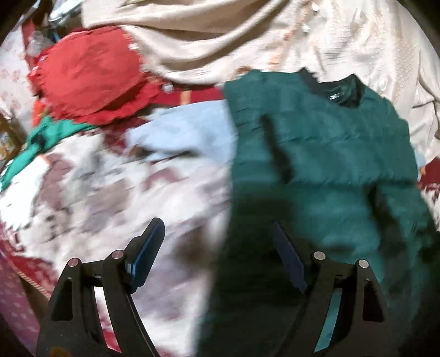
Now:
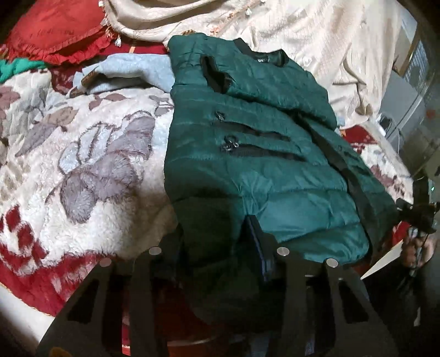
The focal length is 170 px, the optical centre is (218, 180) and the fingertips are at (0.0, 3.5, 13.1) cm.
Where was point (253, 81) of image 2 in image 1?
[325, 153]
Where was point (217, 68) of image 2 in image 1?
[280, 142]
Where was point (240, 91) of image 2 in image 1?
[308, 178]
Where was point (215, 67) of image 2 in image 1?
[278, 141]
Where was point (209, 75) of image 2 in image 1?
[271, 149]
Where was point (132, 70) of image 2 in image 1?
[181, 147]
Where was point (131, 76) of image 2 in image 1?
[182, 151]
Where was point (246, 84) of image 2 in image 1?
[316, 168]
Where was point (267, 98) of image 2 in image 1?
[341, 181]
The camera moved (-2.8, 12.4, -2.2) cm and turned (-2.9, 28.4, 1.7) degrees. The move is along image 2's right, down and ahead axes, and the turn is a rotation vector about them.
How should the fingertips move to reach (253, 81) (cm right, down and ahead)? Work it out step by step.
In image 1: (325, 153)
Lens distortion: too large to triangulate
Depth ≈ 25.5 cm
Right of the camera ≈ 6.2 cm
Down from the camera ≈ -17.2 cm
From the fingertips = (right, down, depth) - fingertips = (6.2, -17.2, 25.5) - (0.0, 3.5, 13.1) = (6.2, -20.7, 12.4) cm
Between the fingers? no
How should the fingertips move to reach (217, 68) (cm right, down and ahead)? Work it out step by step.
In image 1: (280, 142)
Lens distortion: too large to triangulate
Depth ≈ 24.2 cm
Right of the camera ≈ -0.2 cm
Down from the camera ≈ -18.8 cm
From the fingertips = (right, down, depth) - fingertips = (-0.2, -18.8, 24.2) - (0.0, 3.5, 13.1) = (-0.2, -22.3, 11.1) cm
Between the fingers? no
